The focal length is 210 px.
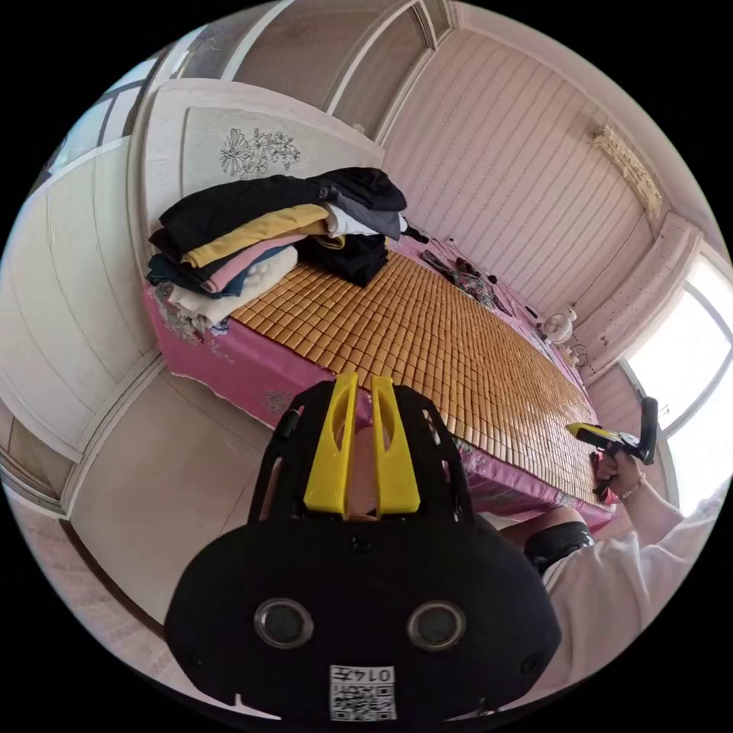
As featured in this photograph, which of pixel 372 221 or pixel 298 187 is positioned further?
pixel 372 221

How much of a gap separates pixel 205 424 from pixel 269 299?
1.973 feet

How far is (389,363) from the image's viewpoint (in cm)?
49.3

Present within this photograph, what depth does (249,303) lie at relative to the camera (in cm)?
43.9

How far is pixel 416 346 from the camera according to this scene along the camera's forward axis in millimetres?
576

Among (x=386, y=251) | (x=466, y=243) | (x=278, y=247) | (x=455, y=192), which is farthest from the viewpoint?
(x=466, y=243)

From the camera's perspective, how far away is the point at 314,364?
16.41 inches

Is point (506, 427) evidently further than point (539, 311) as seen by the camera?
No

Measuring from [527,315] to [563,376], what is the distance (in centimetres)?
67.0

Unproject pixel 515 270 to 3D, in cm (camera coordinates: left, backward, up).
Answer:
(-153.1, -181.6, 108.5)

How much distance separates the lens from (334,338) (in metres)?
0.47

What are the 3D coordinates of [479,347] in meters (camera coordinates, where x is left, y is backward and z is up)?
(-0.406, -0.741, 0.095)

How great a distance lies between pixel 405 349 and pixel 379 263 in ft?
1.32

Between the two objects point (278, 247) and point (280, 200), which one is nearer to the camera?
point (280, 200)

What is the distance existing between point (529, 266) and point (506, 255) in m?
0.29

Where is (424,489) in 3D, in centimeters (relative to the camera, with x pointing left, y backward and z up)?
(-1.8, -6.5, -3.9)

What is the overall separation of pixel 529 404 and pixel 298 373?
0.79 meters

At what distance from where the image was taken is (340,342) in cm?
47.4

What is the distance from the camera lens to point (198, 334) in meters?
0.42

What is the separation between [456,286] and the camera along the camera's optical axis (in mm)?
1059

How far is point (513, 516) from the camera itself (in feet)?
1.86

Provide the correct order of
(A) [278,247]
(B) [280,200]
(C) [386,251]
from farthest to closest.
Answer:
(C) [386,251]
(A) [278,247]
(B) [280,200]

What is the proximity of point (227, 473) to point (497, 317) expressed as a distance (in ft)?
4.87
